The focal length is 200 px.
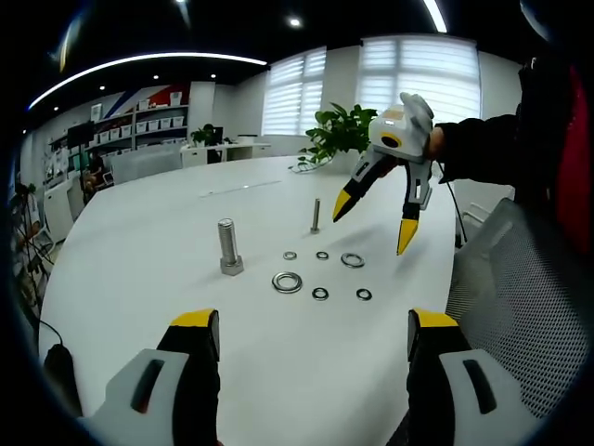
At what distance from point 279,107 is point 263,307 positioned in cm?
441.1

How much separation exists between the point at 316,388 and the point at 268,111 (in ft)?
15.852

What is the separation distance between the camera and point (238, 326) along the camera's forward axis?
0.162 m

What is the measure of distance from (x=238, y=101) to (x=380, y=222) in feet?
19.999

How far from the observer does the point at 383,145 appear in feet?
0.721

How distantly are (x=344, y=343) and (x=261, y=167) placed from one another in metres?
0.889

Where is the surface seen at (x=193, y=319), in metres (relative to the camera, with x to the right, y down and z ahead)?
(-0.063, 0.050, 0.085)

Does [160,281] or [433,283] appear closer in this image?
[160,281]

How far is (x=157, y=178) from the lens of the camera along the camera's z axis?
2.280 ft

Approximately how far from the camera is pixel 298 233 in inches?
13.44

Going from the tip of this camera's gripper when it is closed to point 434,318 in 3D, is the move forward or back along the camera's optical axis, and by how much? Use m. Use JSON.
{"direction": "back", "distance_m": 0.030}

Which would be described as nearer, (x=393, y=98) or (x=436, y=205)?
(x=436, y=205)

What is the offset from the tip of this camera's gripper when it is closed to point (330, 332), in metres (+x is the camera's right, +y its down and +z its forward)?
(0.017, 0.041, 0.052)

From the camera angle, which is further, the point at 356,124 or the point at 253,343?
the point at 356,124

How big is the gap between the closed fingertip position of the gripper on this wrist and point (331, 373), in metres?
0.064

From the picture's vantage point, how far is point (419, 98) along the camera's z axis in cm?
16.4

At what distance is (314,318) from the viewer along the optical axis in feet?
0.598

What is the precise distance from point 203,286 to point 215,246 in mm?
89

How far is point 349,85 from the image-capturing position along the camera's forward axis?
2410mm

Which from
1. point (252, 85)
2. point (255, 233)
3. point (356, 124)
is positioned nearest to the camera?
point (255, 233)

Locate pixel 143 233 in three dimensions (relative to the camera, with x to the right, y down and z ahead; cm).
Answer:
(-32.2, 1.2, 28.1)

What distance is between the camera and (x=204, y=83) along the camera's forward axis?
3843mm

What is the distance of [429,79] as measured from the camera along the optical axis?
1592 millimetres

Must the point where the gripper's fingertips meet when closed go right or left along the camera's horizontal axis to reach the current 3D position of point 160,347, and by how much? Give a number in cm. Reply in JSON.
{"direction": "left", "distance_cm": 7.2}

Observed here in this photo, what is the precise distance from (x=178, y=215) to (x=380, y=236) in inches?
16.87

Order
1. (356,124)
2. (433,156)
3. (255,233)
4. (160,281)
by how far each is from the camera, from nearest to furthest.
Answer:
1. (160,281)
2. (433,156)
3. (255,233)
4. (356,124)

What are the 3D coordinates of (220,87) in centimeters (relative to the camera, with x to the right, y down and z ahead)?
(-262.7, -412.2, 429.8)
